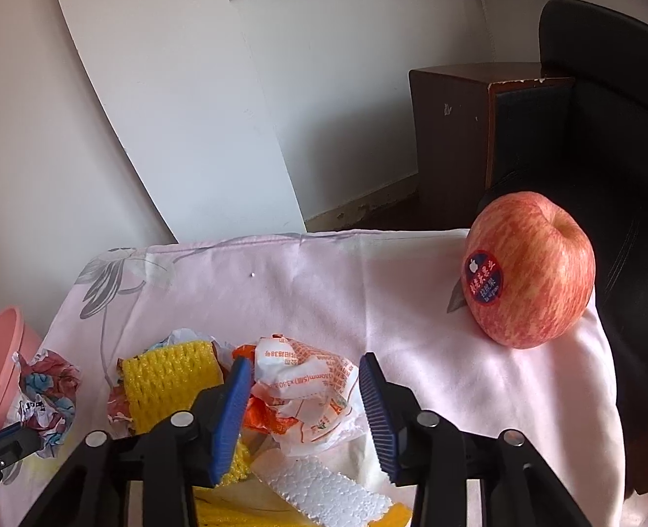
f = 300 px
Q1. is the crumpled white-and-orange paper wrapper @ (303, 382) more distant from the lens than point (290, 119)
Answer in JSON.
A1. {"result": false}

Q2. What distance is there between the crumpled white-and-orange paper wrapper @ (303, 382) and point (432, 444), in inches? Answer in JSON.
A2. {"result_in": 2.3}

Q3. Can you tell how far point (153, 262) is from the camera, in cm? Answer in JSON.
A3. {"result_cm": 26.1}

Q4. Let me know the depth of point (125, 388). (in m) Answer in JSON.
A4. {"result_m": 0.130}

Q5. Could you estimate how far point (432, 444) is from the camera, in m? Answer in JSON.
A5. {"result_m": 0.064}

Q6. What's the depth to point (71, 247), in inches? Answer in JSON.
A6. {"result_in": 21.2}

